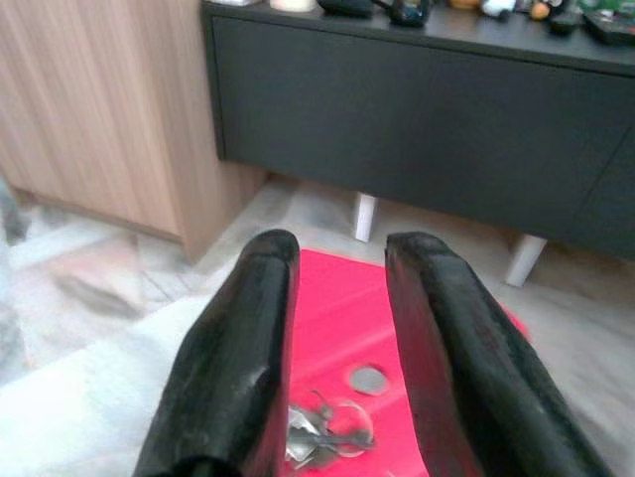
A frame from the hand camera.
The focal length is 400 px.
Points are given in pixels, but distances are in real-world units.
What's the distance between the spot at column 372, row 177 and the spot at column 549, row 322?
about 537 millimetres
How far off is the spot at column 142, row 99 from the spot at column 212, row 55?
about 181 millimetres
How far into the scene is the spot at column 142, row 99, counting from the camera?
about 748 millimetres
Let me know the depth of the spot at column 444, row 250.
about 80 millimetres
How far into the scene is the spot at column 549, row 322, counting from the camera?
about 917 millimetres
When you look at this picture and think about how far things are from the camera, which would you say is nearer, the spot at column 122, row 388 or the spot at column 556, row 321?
the spot at column 122, row 388
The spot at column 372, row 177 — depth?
about 874 millimetres
